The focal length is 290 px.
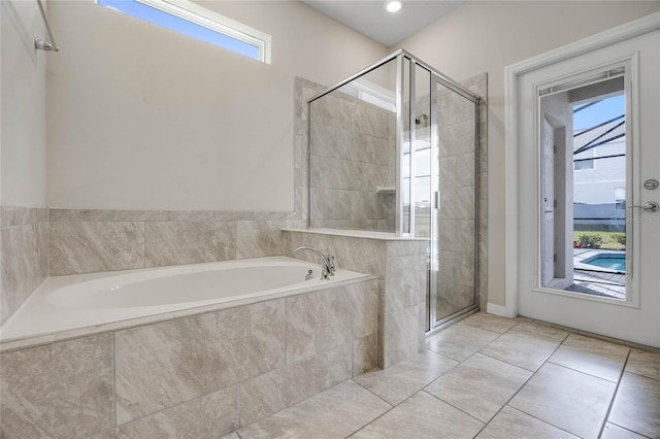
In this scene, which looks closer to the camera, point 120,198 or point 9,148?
point 9,148

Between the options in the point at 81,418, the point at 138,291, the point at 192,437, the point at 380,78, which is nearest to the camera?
the point at 81,418

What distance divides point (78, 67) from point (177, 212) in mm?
1027

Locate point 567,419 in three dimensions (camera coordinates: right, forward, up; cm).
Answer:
(103, 127, -87)

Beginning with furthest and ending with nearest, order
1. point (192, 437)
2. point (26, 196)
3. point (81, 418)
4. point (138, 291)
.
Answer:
1. point (138, 291)
2. point (26, 196)
3. point (192, 437)
4. point (81, 418)

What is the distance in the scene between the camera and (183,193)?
212 centimetres

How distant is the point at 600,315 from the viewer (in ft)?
6.84

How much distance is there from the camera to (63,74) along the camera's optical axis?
172 centimetres

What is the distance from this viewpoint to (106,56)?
1845mm

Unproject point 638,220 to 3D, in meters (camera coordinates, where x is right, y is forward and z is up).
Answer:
(2.04, 1.92, 0.00)

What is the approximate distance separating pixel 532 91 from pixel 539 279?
156cm

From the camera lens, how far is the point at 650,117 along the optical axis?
187 cm

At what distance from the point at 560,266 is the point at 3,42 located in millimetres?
3428

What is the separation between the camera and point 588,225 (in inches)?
84.6

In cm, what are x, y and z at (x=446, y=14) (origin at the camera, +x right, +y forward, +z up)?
(116, 292, 205)

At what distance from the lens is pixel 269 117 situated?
254 cm

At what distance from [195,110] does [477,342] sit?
2627 millimetres

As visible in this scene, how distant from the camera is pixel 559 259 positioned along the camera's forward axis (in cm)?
230

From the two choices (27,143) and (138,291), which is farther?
(138,291)

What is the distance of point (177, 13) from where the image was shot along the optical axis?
2.18m

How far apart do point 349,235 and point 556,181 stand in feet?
5.71

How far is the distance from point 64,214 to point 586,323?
359 cm

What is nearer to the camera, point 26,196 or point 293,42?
point 26,196
